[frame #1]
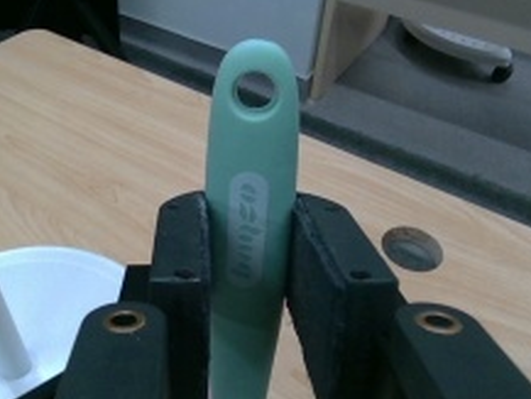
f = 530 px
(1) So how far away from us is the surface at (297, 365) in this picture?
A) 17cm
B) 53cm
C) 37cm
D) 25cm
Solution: C) 37cm
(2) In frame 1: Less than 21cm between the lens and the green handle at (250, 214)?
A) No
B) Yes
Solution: B) Yes
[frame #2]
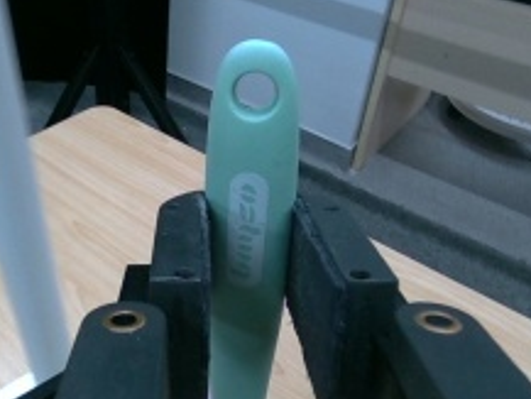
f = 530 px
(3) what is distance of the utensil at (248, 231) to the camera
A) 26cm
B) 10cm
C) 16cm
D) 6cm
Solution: B) 10cm
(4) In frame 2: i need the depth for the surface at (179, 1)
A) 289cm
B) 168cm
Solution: B) 168cm
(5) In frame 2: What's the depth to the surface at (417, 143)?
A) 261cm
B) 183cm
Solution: B) 183cm
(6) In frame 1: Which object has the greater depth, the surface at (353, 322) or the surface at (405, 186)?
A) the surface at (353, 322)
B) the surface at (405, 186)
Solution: B) the surface at (405, 186)
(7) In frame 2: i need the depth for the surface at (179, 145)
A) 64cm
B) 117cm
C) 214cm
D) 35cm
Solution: A) 64cm
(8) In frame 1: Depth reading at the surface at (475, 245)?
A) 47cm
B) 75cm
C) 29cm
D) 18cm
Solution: A) 47cm
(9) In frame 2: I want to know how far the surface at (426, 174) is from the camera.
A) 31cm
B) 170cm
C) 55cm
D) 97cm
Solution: B) 170cm
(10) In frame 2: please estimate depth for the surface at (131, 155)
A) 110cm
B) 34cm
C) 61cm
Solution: C) 61cm
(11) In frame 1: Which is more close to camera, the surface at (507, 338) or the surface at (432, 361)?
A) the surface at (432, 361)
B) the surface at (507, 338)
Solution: A) the surface at (432, 361)
